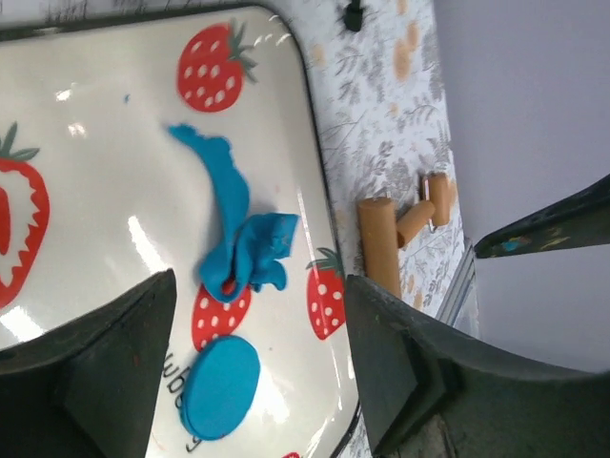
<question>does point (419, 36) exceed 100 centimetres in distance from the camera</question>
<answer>no</answer>
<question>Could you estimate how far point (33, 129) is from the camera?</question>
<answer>15.4 centimetres, roughly.</answer>
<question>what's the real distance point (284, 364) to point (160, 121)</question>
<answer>19.5 centimetres or so.</answer>
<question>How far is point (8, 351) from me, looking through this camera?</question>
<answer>Roughly 7.2 centimetres.</answer>
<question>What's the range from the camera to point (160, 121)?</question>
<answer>Somewhere near 20.1 centimetres.</answer>
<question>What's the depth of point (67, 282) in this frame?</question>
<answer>It's 16.9 centimetres away.</answer>
